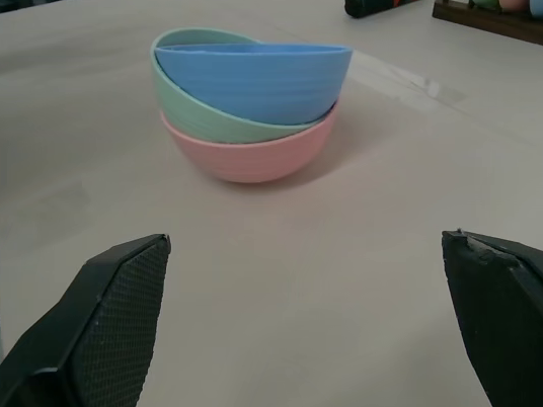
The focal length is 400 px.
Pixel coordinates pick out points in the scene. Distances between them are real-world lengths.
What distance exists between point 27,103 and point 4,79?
83 mm

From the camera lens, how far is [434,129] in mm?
347

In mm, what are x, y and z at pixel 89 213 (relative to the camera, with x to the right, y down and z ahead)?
(-133, 7, 292)

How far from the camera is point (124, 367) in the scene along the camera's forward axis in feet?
0.234

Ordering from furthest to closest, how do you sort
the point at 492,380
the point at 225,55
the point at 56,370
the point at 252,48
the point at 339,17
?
the point at 339,17 > the point at 252,48 > the point at 225,55 > the point at 492,380 > the point at 56,370

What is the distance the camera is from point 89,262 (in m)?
0.078

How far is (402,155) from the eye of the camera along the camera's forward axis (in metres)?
0.322

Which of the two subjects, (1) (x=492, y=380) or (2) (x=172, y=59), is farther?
(2) (x=172, y=59)

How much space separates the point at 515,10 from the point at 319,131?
0.406 meters

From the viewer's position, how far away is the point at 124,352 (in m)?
0.072

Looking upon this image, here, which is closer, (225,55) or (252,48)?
(225,55)

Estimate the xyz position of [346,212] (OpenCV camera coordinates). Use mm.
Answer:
(52, 6, 276)

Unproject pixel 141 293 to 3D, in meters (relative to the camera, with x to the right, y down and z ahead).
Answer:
(-0.027, 0.018, 0.082)

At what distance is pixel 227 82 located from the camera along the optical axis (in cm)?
23.6

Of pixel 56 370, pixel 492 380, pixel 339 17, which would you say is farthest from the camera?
pixel 339 17

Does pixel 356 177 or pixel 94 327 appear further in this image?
pixel 356 177

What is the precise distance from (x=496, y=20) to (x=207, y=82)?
44.4 centimetres

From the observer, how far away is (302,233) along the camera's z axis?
0.860ft

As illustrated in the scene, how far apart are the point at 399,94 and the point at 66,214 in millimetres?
318

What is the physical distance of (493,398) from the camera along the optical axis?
0.250 feet

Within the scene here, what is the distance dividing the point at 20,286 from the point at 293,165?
191 millimetres

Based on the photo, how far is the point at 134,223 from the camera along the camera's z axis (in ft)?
0.916
